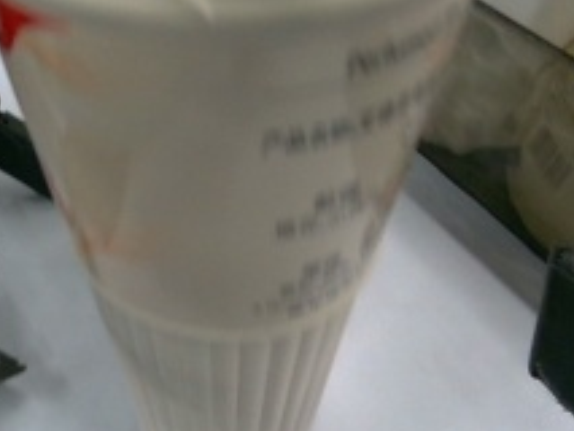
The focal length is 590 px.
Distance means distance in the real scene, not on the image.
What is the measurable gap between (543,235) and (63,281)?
0.180m

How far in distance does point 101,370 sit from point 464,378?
123mm

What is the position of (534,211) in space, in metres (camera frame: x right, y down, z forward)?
(0.089, -0.001, 0.227)

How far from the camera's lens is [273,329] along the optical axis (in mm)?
102

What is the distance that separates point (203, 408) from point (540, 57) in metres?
0.150

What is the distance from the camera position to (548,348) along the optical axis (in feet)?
0.283

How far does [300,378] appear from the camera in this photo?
123 mm

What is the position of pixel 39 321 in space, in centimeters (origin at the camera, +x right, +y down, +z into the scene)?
(-9.0, 3.9, 20.3)

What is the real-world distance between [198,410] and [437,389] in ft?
0.341

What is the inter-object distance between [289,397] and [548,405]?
113mm

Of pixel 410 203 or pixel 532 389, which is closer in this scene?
pixel 532 389

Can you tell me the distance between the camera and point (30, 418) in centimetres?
18.1

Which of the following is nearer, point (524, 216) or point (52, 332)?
point (52, 332)

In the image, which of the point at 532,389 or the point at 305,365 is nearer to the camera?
the point at 305,365

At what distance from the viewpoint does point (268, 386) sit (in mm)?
118

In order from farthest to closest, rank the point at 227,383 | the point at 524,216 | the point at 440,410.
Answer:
the point at 524,216, the point at 440,410, the point at 227,383

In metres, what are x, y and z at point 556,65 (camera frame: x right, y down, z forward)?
(0.081, -0.045, 0.191)

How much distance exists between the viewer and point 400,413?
19.5cm

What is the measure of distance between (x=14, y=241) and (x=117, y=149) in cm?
17.7

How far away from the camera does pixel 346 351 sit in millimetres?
206

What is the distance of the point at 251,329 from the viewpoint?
10.0cm

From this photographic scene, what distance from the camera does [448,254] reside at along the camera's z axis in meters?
0.234

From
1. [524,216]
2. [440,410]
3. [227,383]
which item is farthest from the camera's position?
[524,216]
